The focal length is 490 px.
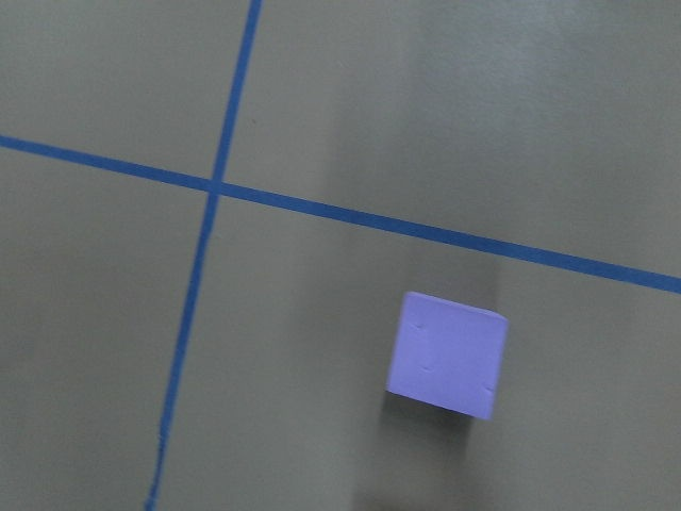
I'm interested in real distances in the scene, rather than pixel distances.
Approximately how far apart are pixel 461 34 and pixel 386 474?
324mm

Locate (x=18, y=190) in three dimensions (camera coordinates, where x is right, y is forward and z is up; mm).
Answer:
(-281, 430, 57)

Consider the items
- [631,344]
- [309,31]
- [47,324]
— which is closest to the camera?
[631,344]

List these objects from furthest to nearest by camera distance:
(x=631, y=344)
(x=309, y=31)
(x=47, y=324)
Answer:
(x=47, y=324) → (x=309, y=31) → (x=631, y=344)

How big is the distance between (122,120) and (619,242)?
1.291 ft

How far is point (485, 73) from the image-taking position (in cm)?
35.6

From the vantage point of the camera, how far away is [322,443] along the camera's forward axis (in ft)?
1.197

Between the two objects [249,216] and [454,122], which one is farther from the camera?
[249,216]

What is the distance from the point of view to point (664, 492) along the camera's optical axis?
1.047ft

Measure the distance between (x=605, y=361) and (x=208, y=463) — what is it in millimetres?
299

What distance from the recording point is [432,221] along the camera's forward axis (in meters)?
0.358

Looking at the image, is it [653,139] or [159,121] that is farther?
[159,121]

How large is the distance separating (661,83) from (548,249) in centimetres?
13.4

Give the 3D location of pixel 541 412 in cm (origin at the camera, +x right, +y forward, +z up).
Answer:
(13.8, 33.7, -10.8)

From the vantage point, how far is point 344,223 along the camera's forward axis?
0.371 metres

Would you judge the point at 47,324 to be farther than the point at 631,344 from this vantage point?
Yes

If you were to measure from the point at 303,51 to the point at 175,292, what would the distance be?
216 mm

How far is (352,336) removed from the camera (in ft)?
1.196

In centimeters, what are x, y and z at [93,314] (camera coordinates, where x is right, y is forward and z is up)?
(-20.4, 40.9, -5.0)

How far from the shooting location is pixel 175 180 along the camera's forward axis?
401 mm

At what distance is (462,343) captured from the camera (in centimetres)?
29.2

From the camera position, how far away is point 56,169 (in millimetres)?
424

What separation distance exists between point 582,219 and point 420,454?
0.652ft
